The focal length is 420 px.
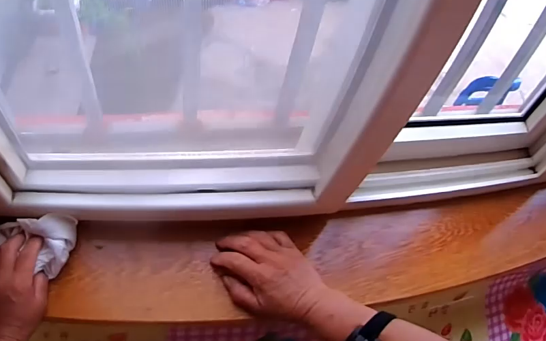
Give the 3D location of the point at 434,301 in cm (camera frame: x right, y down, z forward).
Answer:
(32.6, 25.1, 74.2)

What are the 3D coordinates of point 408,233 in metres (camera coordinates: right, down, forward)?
(0.202, 0.093, 0.591)

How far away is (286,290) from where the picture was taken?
0.47 meters

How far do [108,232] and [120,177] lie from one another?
8.7 centimetres

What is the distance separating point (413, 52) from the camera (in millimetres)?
284

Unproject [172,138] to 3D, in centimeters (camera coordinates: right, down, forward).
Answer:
(-15.0, -4.7, 61.3)

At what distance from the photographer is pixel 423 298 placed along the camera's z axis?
74.2cm

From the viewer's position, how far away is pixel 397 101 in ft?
1.12

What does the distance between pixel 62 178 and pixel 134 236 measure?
0.12 metres

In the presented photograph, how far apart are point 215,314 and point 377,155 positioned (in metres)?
0.27

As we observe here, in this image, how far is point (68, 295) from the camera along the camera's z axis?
449mm

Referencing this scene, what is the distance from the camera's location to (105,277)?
47.3 cm

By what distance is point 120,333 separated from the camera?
594 millimetres

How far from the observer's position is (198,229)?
20.64 inches

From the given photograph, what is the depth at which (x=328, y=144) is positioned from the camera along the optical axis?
18.69 inches
